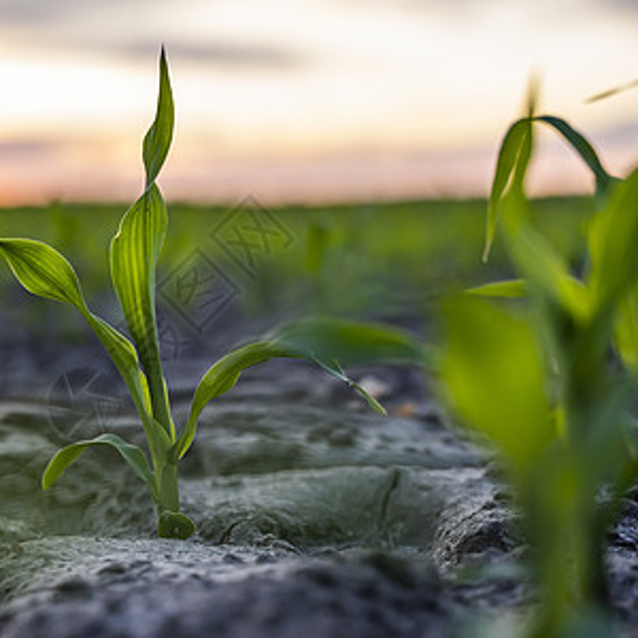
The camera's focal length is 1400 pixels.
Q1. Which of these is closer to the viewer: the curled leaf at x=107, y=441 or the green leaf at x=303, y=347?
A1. The green leaf.

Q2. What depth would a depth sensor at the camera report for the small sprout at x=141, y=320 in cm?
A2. About 47.7 cm.

